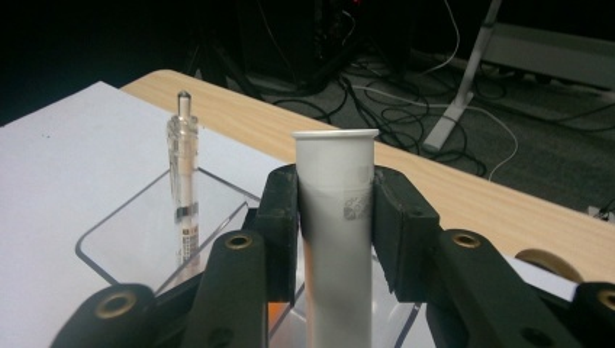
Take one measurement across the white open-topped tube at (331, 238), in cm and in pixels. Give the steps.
Actual size ~ 1.9 cm
Opposite edges: (303, 238), (370, 238)
Size in pixels = 370 - 303 = 67 px
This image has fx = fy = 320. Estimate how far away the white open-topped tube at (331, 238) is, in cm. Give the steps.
Depth = focal length * actual size / size in pixels = 320 * 1.9 / 67 = 9.1 cm
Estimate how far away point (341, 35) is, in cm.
159.5
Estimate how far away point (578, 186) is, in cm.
106.4
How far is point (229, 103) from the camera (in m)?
0.41
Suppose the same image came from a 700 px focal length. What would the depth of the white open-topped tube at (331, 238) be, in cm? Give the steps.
Depth = focal length * actual size / size in pixels = 700 * 1.9 / 67 = 19.9 cm
